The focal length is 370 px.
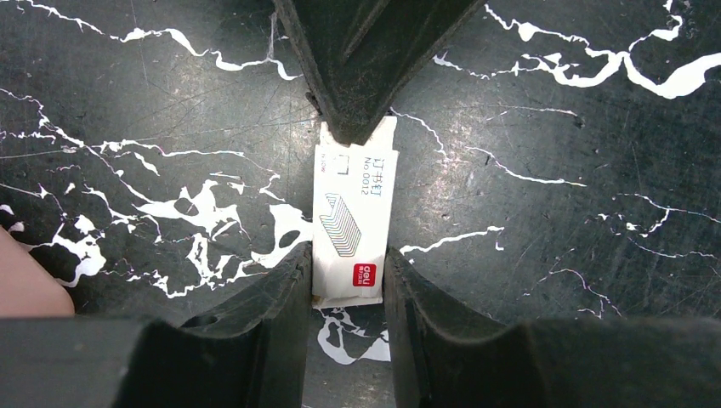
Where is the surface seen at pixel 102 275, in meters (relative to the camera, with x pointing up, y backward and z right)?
(-0.028, -0.149, -0.103)

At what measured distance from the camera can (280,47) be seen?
0.468 feet

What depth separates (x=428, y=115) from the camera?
0.148 metres

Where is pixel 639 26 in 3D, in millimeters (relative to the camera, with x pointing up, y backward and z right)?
(73, -147, 116)

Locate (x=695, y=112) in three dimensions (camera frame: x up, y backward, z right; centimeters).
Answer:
(4.0, -15.1, 14.2)

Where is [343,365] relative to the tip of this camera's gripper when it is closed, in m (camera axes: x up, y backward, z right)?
(-0.050, -0.008, -0.002)

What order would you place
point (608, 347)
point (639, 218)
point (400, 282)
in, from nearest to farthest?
1. point (608, 347)
2. point (400, 282)
3. point (639, 218)

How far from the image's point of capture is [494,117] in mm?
149

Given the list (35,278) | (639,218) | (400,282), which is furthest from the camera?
(639,218)

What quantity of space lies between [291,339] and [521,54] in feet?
0.449

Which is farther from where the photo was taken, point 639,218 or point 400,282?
point 639,218

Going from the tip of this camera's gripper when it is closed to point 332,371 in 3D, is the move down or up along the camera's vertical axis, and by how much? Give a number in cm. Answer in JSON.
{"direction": "down", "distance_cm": 5.2}

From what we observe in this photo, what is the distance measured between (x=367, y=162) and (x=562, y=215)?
0.089m

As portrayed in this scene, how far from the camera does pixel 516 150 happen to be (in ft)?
0.493

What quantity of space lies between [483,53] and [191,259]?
0.144 m

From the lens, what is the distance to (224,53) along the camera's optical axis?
0.142m

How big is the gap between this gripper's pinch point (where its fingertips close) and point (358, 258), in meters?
0.018

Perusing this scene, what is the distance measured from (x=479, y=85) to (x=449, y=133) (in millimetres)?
23

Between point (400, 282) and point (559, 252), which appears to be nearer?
point (400, 282)

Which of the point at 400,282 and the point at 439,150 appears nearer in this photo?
the point at 400,282

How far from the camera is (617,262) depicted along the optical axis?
15.7cm

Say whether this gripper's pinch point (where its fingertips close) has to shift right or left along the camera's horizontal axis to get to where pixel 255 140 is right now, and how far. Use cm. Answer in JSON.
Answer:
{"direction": "left", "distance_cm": 3.7}

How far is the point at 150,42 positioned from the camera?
0.461ft

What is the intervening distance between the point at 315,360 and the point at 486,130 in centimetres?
12.0

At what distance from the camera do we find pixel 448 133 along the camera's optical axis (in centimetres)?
14.9

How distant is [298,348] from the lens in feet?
0.364

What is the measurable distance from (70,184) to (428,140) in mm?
145
